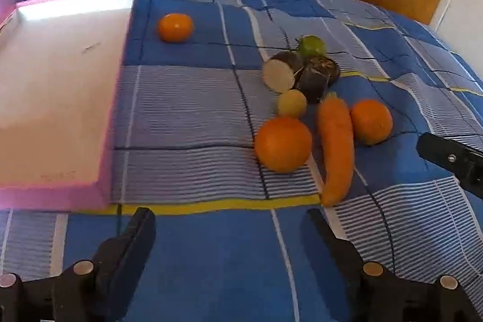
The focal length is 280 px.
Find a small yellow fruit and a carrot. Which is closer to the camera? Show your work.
Small yellow fruit: pixel (292, 103), depth ≈ 22.1 cm
Carrot: pixel (337, 149), depth ≈ 19.1 cm
Comparison: 19.1 < 22.1
Closer: carrot
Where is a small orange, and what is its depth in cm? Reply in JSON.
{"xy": [175, 27], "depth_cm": 27.5}
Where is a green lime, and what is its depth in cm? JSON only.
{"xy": [313, 45], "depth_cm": 29.0}
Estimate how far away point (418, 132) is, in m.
0.232
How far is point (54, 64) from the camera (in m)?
0.232
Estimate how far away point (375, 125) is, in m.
0.208
